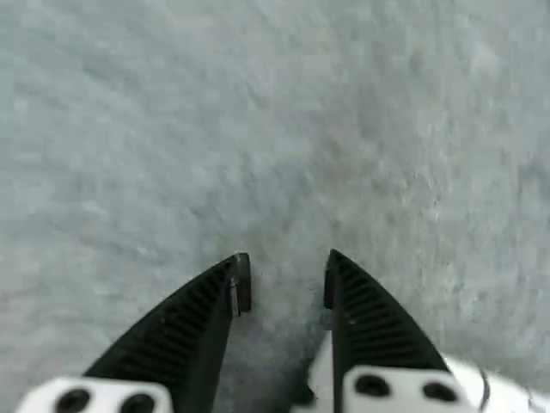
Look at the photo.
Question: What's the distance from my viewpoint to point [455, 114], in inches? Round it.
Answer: 7 in.

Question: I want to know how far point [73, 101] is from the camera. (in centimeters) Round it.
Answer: Its depth is about 12 cm.

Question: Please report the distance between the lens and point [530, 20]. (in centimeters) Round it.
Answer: That's 19 cm.

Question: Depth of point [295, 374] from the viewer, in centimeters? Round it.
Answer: It's 15 cm away.

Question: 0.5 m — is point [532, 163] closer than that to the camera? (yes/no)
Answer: yes

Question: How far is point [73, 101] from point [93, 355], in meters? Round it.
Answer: It's about 0.08 m.

